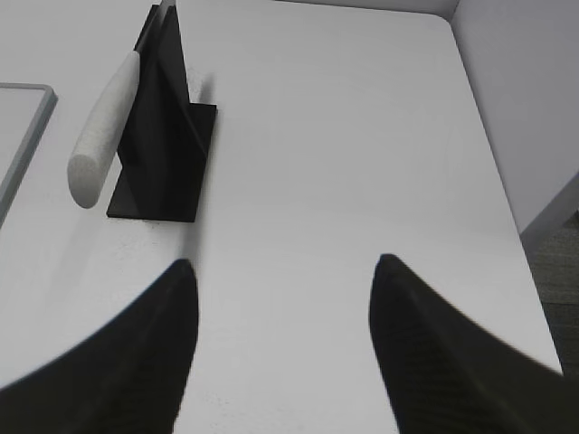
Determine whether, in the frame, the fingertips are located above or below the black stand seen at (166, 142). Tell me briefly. In the frame, the fingertips are below the black stand seen at (166, 142).
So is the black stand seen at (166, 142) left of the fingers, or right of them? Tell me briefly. Going by the photo, left.
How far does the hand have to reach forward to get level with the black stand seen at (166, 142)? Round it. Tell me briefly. Roughly 0.29 m ahead of the tips.
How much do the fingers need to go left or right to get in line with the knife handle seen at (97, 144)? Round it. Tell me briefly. 0.11 m left, approximately.
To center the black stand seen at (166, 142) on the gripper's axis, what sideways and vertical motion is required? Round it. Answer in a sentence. Go 0.10 m left and 0.04 m down.
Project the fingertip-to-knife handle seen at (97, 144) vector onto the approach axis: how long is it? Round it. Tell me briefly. The knife handle seen at (97, 144): 0.16 m.
